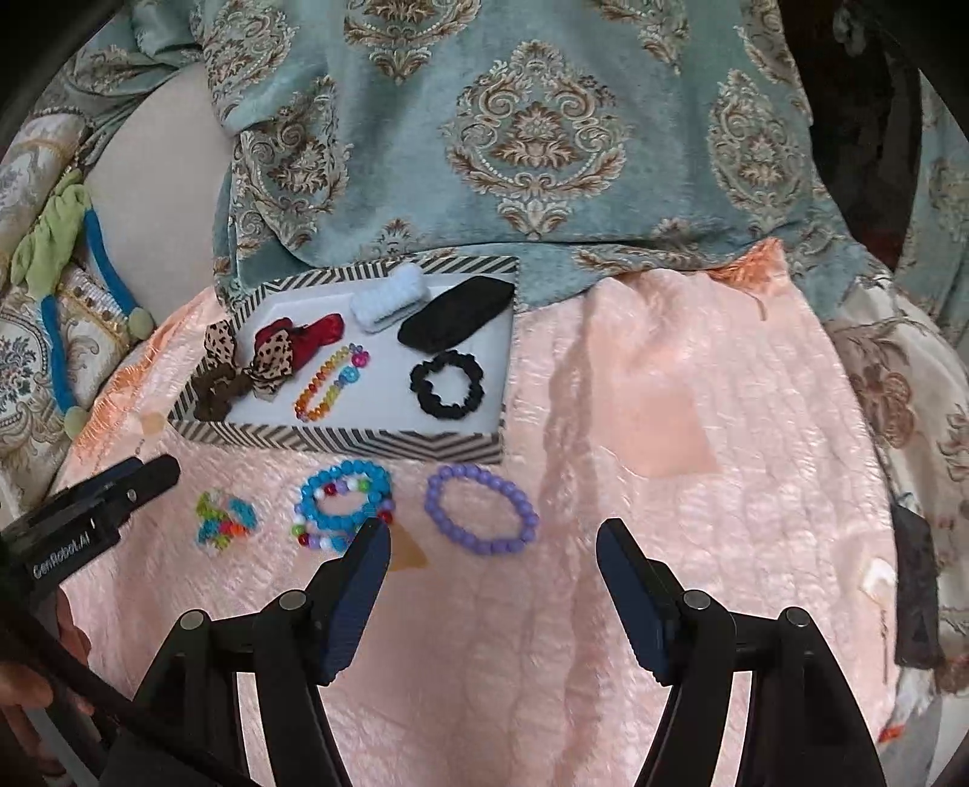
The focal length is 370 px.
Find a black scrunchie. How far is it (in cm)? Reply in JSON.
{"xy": [432, 405], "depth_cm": 28.0}
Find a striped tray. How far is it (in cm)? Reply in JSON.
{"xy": [446, 447], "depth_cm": 23.8}
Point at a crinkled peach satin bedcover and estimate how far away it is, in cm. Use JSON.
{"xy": [492, 671], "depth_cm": 16.5}
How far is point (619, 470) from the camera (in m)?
0.218
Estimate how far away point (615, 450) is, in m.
0.228
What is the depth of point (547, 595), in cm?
18.9
